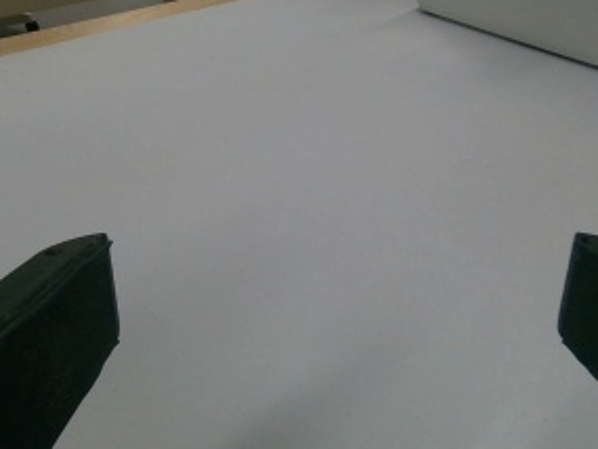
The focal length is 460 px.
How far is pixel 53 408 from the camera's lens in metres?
0.069

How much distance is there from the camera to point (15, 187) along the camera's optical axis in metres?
0.226

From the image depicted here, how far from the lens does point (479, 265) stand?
0.657 ft

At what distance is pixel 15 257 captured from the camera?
19.2 cm

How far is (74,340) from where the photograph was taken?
0.075 metres

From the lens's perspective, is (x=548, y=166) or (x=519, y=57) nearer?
(x=548, y=166)

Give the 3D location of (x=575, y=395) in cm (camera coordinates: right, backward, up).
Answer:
(9.5, -15.7, -5.9)

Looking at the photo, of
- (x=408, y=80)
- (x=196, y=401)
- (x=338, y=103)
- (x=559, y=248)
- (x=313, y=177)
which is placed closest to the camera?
(x=196, y=401)

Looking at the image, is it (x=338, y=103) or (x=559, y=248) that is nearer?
(x=559, y=248)

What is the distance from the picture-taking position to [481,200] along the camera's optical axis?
23.4 centimetres

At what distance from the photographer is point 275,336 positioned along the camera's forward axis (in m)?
0.169

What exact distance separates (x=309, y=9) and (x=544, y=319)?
36.8 cm

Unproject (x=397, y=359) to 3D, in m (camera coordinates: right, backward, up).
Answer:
(0.035, -0.164, -0.049)

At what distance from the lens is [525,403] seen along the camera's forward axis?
0.504 ft

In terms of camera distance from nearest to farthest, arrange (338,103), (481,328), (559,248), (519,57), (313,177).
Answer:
1. (481,328)
2. (559,248)
3. (313,177)
4. (338,103)
5. (519,57)

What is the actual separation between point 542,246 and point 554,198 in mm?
41

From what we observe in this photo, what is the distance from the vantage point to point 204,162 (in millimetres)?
247

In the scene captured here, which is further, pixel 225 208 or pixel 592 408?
pixel 225 208

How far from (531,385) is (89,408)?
0.491 feet

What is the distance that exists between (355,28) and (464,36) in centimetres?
9.6

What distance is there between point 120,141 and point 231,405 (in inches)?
6.83

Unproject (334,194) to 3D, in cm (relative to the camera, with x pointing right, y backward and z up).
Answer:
(1.8, -23.2, 1.5)

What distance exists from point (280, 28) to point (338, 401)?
341 millimetres
